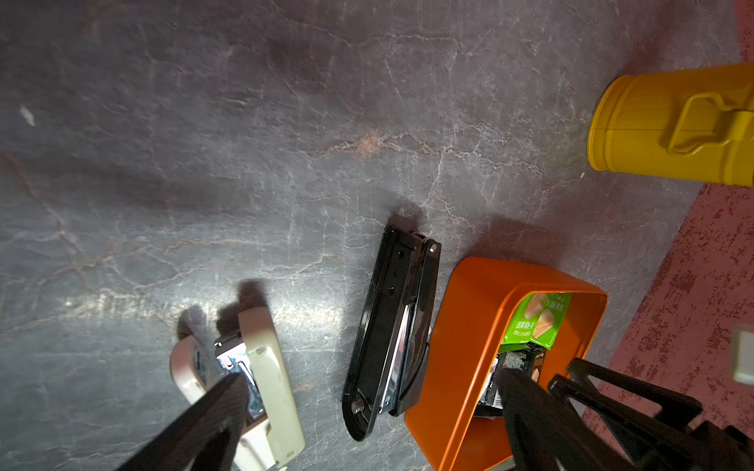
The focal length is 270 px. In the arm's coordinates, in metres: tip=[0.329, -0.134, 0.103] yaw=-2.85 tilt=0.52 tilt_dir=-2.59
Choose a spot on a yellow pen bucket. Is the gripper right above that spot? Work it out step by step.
Yellow pen bucket: pixel (671, 126)
Going straight down, the gripper lands at: (305, 273)
Error right in the picture ≈ 0.300 m
Error up in the picture ≈ 0.083 m
Picture right, in the arm's axes = (cos(yaw), sin(yaw)) = (cos(-2.85), sin(-2.85)) = (-0.958, -0.287)
Picture up, in the arm's axes = (-sin(yaw), cos(yaw)) = (0.287, -0.958)
Move = error right × picture right + error up × picture up = 0.300 × (-0.958, -0.287) + 0.083 × (0.287, -0.958) = (-0.264, -0.166) m
Target = tip + move = (0.329, -0.134) + (-0.264, -0.166) = (0.065, -0.300) m
Distance to move = √((-0.264)² + (-0.166)²) = 0.312 m
Lined up (within 0.02 m)? 0.312 ≥ 0.02, so no
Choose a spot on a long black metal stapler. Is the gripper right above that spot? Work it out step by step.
Long black metal stapler: pixel (391, 349)
Going straight down, the gripper lands at: (305, 273)
Error right in the picture ≈ 0.045 m
Error up in the picture ≈ -0.050 m
Picture right, in the arm's axes = (cos(yaw), sin(yaw)) = (cos(-2.85), sin(-2.85)) = (-0.958, -0.287)
Picture up, in the arm's axes = (-sin(yaw), cos(yaw)) = (0.287, -0.958)
Move = error right × picture right + error up × picture up = 0.045 × (-0.958, -0.287) + (-0.050) × (0.287, -0.958) = (-0.057, 0.035) m
Target = tip + move = (0.329, -0.134) + (-0.057, 0.035) = (0.272, -0.099) m
Distance to move = √((-0.057)² + 0.035²) = 0.067 m
Lined up (within 0.02 m)? 0.067 ≥ 0.02, so no
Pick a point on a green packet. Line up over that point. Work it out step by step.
Green packet: pixel (540, 311)
Going straight down, the gripper lands at: (305, 273)
Error right in the picture ≈ 0.227 m
Error up in the picture ≈ -0.083 m
Picture right, in the arm's axes = (cos(yaw), sin(yaw)) = (cos(-2.85), sin(-2.85)) = (-0.958, -0.287)
Picture up, in the arm's axes = (-sin(yaw), cos(yaw)) = (0.287, -0.958)
Move = error right × picture right + error up × picture up = 0.227 × (-0.958, -0.287) + (-0.083) × (0.287, -0.958) = (-0.241, 0.014) m
Target = tip + move = (0.329, -0.134) + (-0.241, 0.014) = (0.088, -0.120) m
Distance to move = √((-0.241)² + 0.014²) = 0.241 m
Lined up to begin with (within 0.02 m)? 0.241 ≥ 0.02, so no
